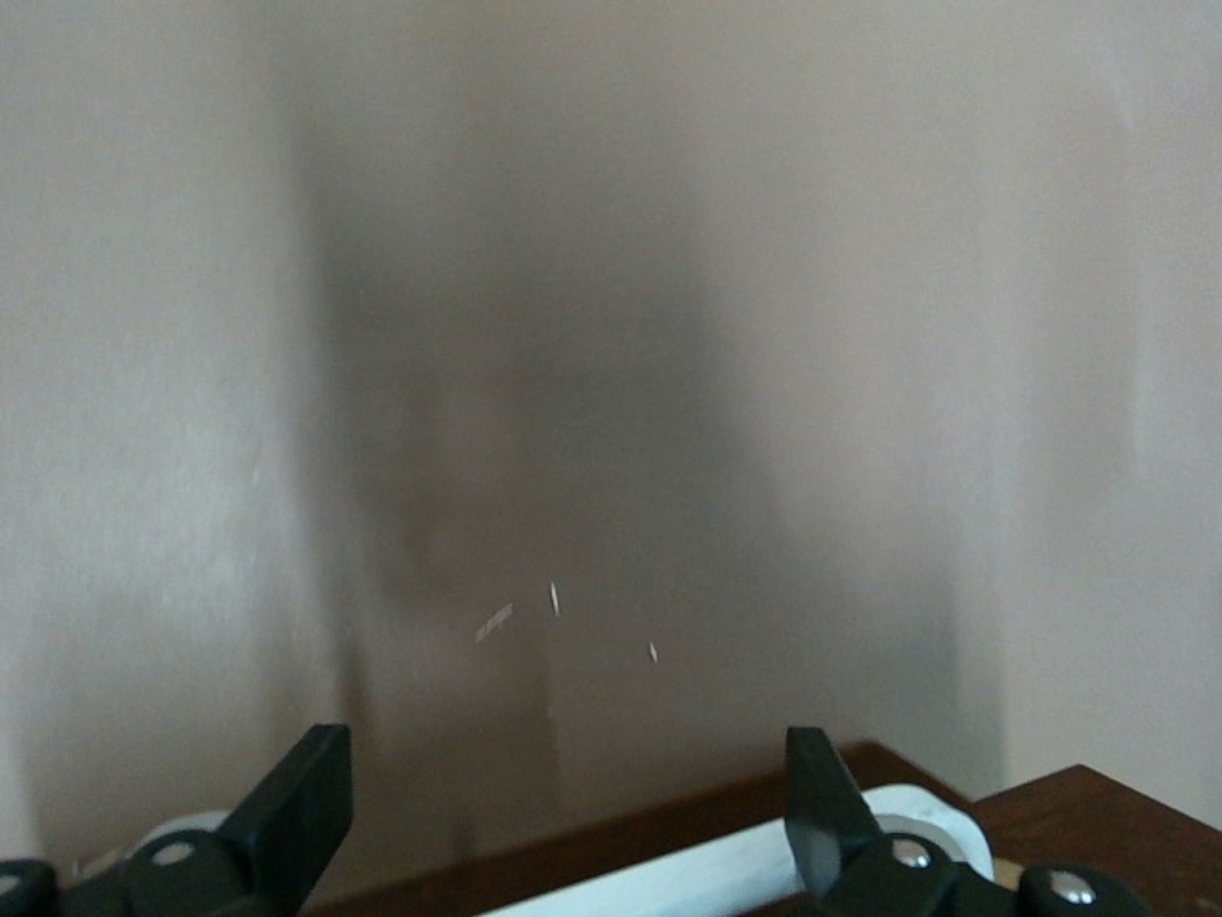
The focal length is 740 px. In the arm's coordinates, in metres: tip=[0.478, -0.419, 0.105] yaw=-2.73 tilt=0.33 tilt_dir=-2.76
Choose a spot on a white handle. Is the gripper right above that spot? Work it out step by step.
White handle: at (726, 872)
Spot straight below the gripper: (490, 610)
Error right in the image ≈ 0.042 m
Error up in the image ≈ -0.043 m
Image right, in the arm's axes = (cos(yaw), sin(yaw)) = (cos(-2.73), sin(-2.73)) = (-0.916, -0.400)
Image up, in the arm's axes = (-sin(yaw), cos(yaw)) = (0.400, -0.916)
Move = error right × image right + error up × image up = 0.042 × (-0.916, -0.400) + (-0.043) × (0.400, -0.916) = (-0.056, 0.023) m
New position = tip + move = (0.478, -0.419) + (-0.056, 0.023) = (0.422, -0.396) m
Length of the move = √((-0.056)² + 0.023²) = 0.061 m
Lined up (within 0.02 m)? 0.061 ≥ 0.02, so no
